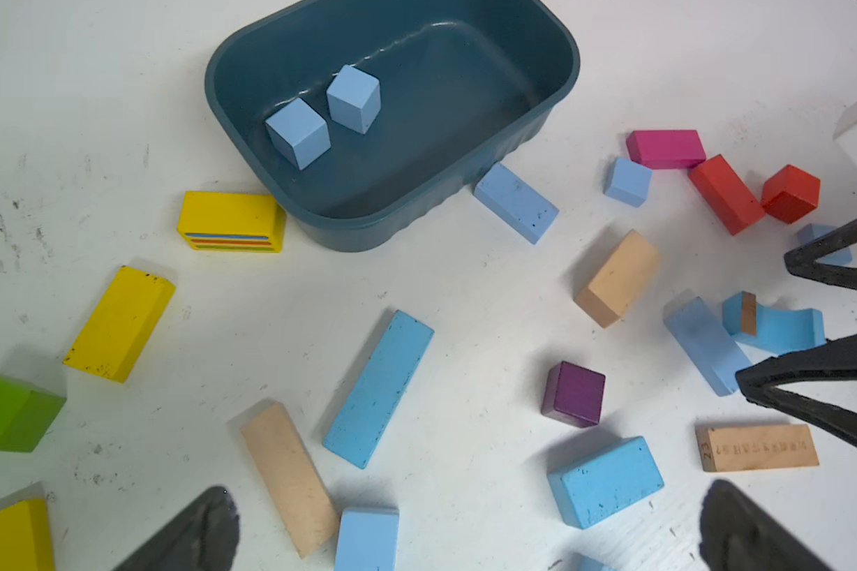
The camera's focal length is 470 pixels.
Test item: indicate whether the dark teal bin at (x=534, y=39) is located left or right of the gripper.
Confirmed: right.

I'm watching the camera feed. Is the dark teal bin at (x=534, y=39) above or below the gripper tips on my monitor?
The dark teal bin at (x=534, y=39) appears above the gripper tips in the 2D image.

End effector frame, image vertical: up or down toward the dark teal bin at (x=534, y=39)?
Shift up.

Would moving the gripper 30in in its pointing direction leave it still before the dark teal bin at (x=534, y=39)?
no

